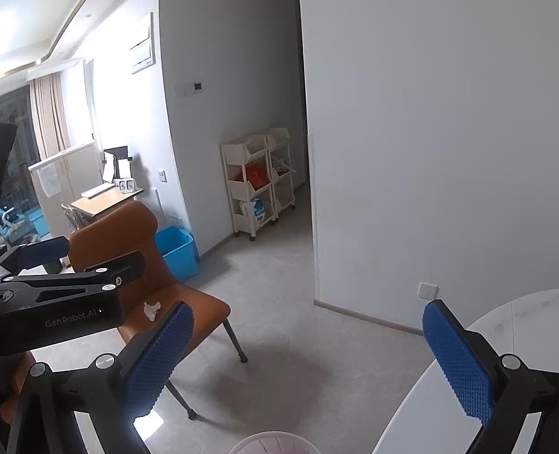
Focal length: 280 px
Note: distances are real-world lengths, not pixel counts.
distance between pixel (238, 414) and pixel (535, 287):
60 in.
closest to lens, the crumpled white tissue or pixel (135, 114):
The crumpled white tissue.
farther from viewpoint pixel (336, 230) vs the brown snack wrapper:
Not in this picture.
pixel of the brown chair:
(208, 311)
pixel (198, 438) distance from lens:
38 in.
